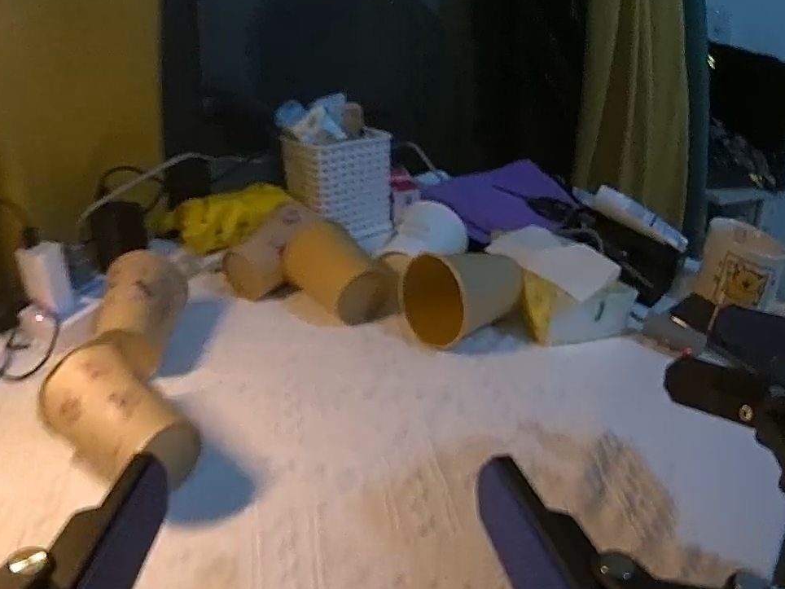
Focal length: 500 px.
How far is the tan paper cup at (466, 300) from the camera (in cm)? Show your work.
Physical span ≈ 9.7 cm
Edge pixels: (400, 302), (519, 299)
Span in the image = √((519 − 400)² + (302 − 299)²) = 119 px
Depth = focal length × physical span ÷ span in the image = 500 × 9.7 ÷ 119 = 40.8 cm
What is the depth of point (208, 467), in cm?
28.7
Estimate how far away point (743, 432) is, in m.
0.268
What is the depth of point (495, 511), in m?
0.103
